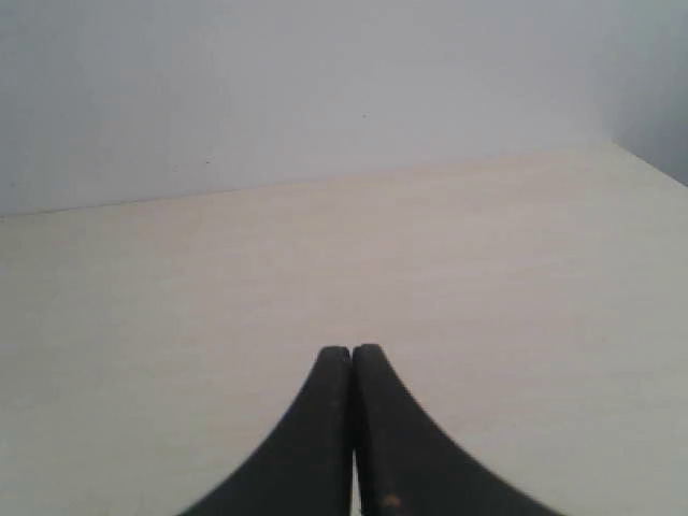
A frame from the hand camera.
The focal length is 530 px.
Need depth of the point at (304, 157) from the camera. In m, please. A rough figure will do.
0.71 meters
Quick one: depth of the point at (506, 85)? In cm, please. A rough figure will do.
67 centimeters
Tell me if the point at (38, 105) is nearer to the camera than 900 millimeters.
yes
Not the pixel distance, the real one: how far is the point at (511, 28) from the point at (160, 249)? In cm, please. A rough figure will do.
48 centimeters
